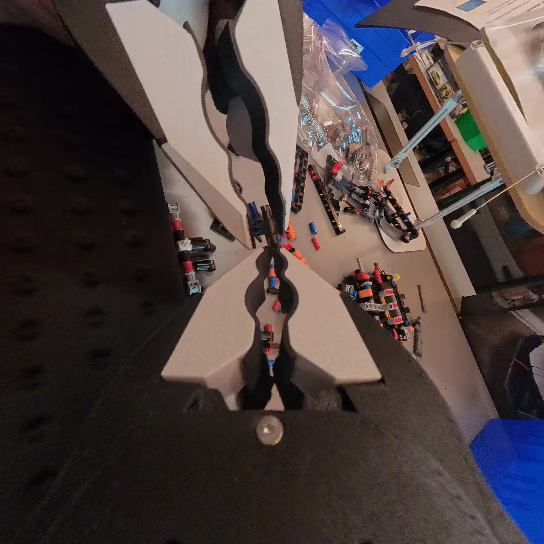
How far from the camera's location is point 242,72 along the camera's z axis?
100 mm

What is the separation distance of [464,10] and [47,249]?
58.1 centimetres

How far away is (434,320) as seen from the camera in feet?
1.264

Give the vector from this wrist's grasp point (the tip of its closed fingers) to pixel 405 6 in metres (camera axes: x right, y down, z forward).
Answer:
(0.226, -0.434, 0.233)

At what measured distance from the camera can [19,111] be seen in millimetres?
129

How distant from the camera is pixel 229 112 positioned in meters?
0.136

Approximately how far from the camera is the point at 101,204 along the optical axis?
0.453ft

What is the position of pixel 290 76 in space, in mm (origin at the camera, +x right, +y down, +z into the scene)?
(9, -93, 108)

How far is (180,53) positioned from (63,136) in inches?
4.12

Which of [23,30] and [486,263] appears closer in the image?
[23,30]

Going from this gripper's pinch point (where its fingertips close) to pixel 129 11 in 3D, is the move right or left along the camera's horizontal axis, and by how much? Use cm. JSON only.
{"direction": "left", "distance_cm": 4.9}

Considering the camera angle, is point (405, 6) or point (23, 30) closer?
point (23, 30)

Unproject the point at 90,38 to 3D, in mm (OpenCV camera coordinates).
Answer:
(-60, -77, 75)

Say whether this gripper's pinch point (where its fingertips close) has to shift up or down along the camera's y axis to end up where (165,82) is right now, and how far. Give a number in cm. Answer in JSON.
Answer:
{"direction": "up", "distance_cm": 5.7}

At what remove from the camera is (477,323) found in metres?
0.428

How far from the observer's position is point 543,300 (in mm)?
368

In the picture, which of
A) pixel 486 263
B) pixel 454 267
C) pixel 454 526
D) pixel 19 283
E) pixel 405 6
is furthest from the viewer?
pixel 486 263

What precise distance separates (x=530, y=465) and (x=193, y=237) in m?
0.434

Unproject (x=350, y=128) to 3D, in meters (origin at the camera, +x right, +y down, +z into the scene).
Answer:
(0.109, -0.198, 0.316)

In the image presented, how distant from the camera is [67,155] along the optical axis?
0.445 feet

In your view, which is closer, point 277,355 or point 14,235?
point 14,235

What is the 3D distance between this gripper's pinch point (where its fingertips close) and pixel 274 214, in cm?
2.5

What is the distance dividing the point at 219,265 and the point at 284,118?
0.119 meters

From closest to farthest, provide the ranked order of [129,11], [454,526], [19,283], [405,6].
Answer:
1. [454,526]
2. [129,11]
3. [19,283]
4. [405,6]

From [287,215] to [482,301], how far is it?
1.689 ft

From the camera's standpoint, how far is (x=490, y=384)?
42.1 centimetres
